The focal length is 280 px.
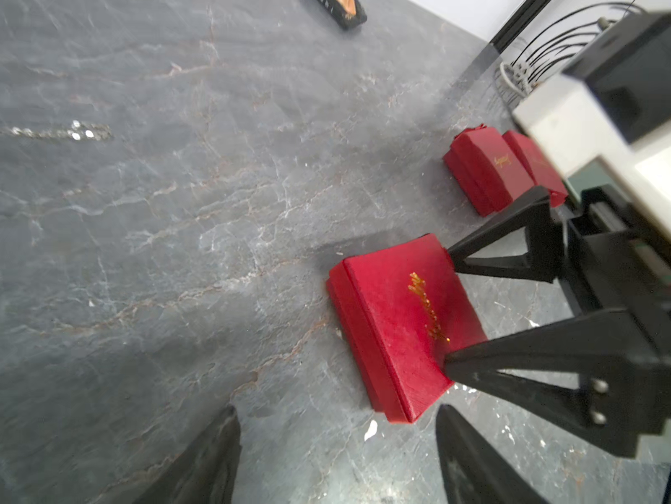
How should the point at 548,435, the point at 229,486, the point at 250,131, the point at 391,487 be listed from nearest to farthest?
the point at 229,486 < the point at 391,487 < the point at 250,131 < the point at 548,435

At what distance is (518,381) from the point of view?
14.4cm

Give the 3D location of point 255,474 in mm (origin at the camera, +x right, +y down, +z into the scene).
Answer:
(-36, 95, 128)

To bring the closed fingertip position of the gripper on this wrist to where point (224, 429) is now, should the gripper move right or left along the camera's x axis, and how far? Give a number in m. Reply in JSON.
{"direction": "left", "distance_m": 0.033}

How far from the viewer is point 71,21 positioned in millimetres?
173

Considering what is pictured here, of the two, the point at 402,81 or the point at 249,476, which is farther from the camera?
the point at 402,81

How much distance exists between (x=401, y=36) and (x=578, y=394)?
17.84 inches

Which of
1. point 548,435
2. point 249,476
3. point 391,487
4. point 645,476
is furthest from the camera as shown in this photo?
point 645,476

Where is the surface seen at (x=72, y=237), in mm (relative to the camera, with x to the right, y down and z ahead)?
(-121, -6, 131)

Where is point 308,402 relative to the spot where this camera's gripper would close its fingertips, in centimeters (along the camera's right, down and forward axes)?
(-1.5, 2.5, 5.7)

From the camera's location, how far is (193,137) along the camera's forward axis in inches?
7.15

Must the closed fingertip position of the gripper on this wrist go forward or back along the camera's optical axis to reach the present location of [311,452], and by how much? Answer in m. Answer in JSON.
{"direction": "forward", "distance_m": 0.048}

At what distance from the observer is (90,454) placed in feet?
0.350

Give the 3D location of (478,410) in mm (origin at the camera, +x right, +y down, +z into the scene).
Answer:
(105, 109, 206)

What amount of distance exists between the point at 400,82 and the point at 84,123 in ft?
1.064

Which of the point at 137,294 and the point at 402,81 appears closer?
the point at 137,294

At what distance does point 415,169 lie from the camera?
293mm

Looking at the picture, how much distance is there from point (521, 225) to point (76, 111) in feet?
0.900

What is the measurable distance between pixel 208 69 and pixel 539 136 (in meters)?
0.217

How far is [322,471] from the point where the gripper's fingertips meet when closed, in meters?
0.071

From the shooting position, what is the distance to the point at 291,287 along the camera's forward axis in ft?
0.569

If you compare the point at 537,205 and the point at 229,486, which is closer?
the point at 229,486

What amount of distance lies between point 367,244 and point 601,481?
0.282 m

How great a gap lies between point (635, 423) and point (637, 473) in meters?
0.278

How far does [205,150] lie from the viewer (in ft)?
0.598

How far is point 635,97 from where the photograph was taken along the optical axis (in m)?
0.093

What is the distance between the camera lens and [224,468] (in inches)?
3.20
